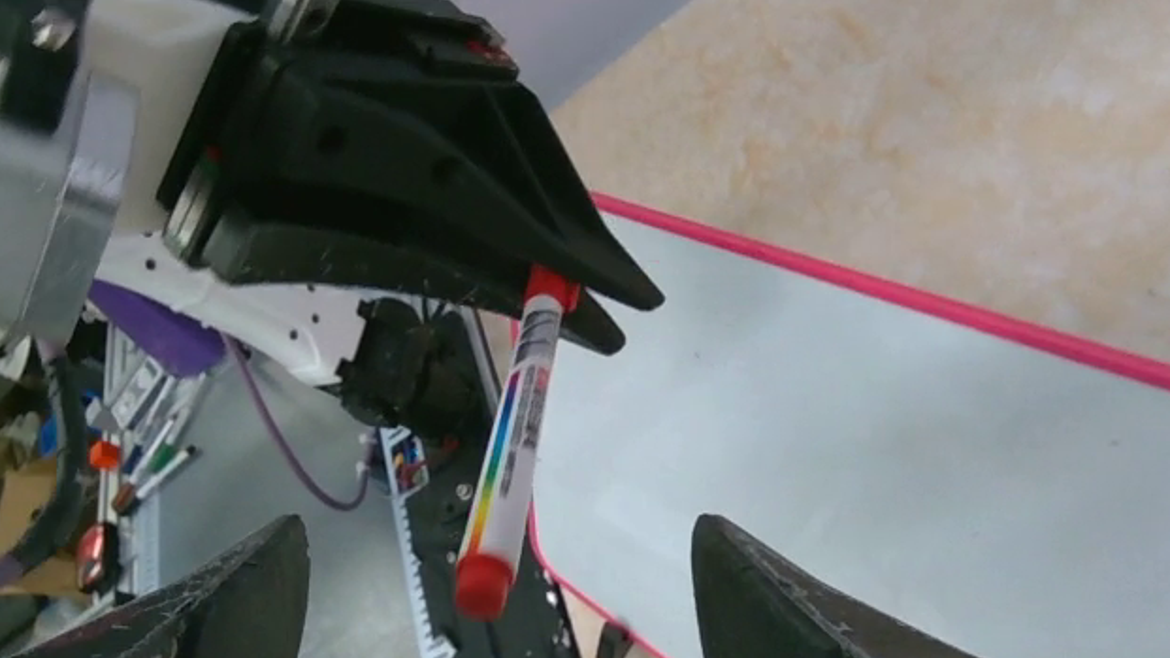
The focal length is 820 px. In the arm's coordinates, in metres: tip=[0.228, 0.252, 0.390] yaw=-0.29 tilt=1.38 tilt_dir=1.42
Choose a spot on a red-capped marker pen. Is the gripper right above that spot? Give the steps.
Red-capped marker pen: at (498, 519)
Spot straight below the gripper: (503, 529)
Offset right in the image ≈ -0.001 m
Offset up in the image ≈ 0.002 m
Image right, in the arm's axes = (cos(yaw), sin(yaw)) = (cos(-0.29), sin(-0.29)) = (0.958, -0.286)
Image up, in the arm's axes = (-sin(yaw), cos(yaw)) = (0.286, 0.958)
Move = offset right × image right + offset up × image up = -0.001 × (0.958, -0.286) + 0.002 × (0.286, 0.958) = (0.000, 0.002) m
New position = tip + move = (0.228, 0.252) + (0.000, 0.002) = (0.228, 0.254) m
Length of the move = √(0.000² + 0.002²) = 0.002 m
Lined up (within 0.02 m)? 0.002 < 0.02, so yes
